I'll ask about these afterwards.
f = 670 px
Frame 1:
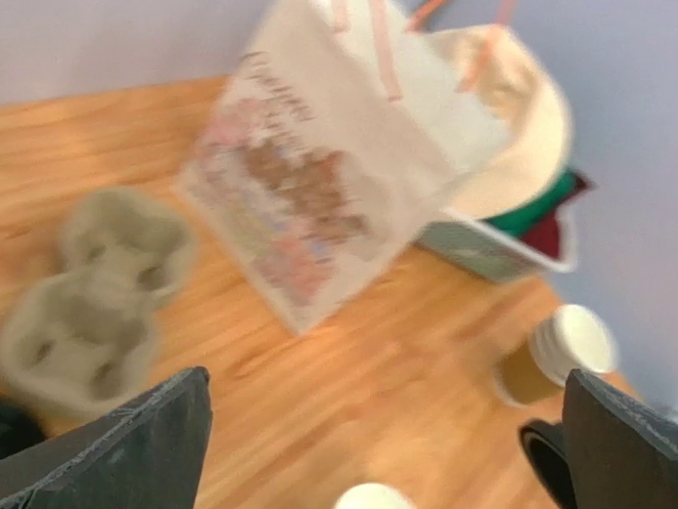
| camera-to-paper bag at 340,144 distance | 57.2 centimeters |
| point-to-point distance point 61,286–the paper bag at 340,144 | 25.0 centimeters |
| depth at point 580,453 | 12.8 centimeters |
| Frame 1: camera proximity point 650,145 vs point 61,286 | Point 61,286 |
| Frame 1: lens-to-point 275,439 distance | 61.5 centimeters |
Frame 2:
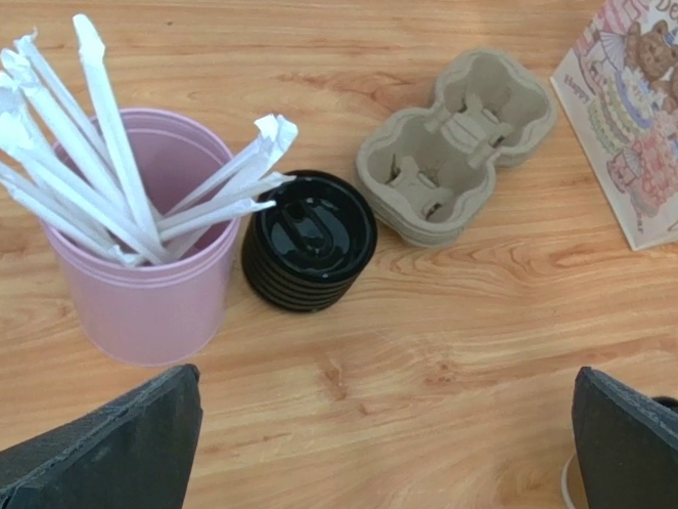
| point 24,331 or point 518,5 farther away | Point 518,5 |
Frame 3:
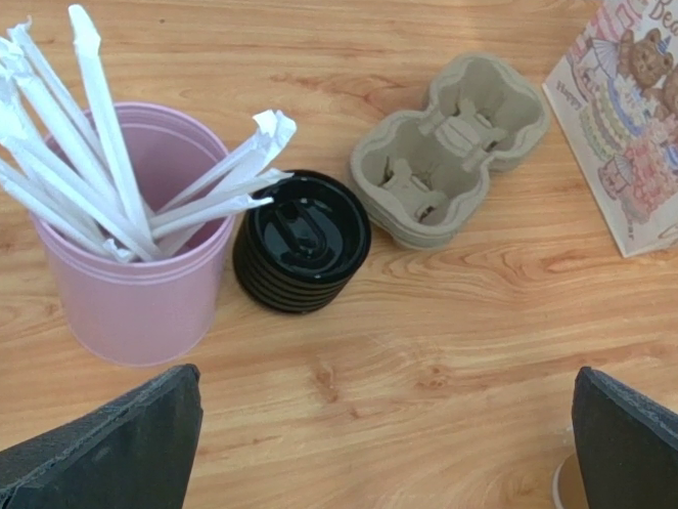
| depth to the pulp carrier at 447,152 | 55.8 centimeters |
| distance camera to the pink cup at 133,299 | 37.6 centimeters |
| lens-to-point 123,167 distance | 38.3 centimeters |
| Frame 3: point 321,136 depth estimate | 60.9 centimeters |
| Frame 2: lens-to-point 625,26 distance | 59.9 centimeters |
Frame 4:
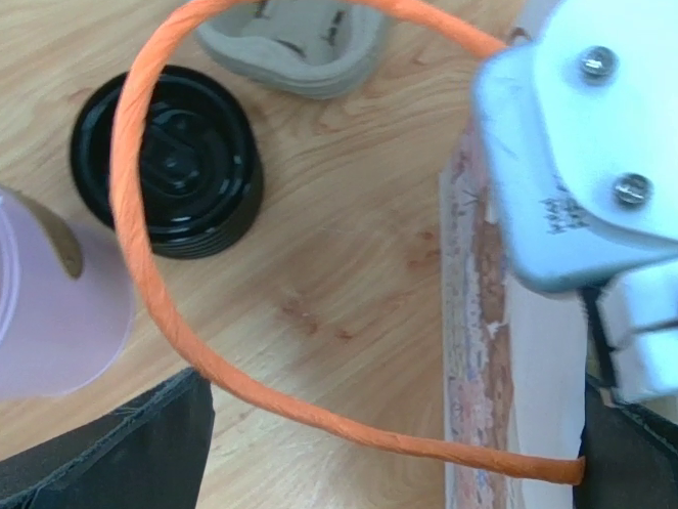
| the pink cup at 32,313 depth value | 28.6 centimeters |
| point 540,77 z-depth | 10.0 centimeters |
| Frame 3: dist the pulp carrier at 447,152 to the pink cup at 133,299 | 29.6 centimeters |
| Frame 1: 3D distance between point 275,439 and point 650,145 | 66.3 centimeters |
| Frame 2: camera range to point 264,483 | 46.2 centimeters |
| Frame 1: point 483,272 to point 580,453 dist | 80.0 centimeters |
